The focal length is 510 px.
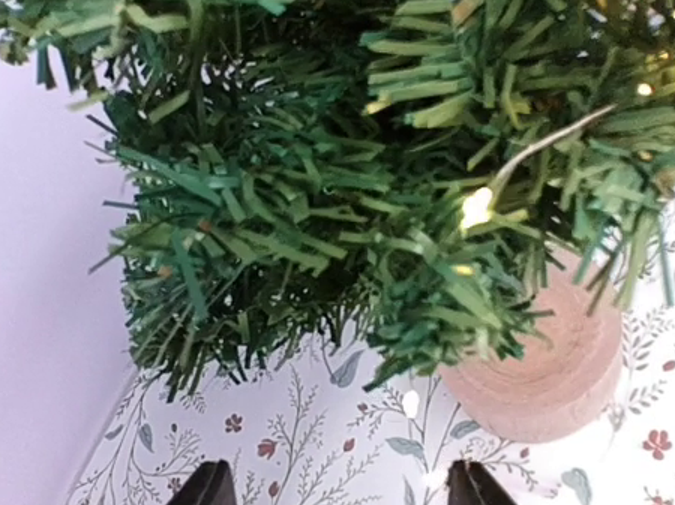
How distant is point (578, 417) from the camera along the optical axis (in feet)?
0.812

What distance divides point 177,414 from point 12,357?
0.159m

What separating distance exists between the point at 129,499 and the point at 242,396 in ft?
0.446

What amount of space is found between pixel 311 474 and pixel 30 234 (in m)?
0.309

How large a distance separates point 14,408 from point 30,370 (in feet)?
0.128

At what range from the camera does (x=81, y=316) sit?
0.440 m

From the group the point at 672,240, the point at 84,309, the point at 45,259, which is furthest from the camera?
the point at 84,309

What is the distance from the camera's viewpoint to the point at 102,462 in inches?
16.02

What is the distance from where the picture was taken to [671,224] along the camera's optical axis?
0.993 feet

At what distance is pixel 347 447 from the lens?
32.1cm

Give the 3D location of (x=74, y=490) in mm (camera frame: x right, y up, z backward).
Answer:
(-244, -225, -400)

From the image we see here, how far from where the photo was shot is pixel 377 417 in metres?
0.326

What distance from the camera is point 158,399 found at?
42.5 cm

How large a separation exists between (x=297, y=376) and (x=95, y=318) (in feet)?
0.717

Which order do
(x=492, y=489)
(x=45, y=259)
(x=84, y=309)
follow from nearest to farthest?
1. (x=492, y=489)
2. (x=45, y=259)
3. (x=84, y=309)

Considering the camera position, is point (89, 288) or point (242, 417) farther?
point (89, 288)

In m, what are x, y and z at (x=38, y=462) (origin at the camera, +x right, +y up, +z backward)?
(-0.281, -0.202, -0.400)

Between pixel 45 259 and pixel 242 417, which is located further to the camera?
pixel 45 259

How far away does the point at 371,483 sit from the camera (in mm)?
298

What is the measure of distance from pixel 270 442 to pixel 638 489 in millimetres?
243

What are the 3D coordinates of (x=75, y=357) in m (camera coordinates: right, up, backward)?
(-0.248, -0.102, -0.436)

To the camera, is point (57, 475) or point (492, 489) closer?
point (492, 489)

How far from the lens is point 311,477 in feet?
1.043
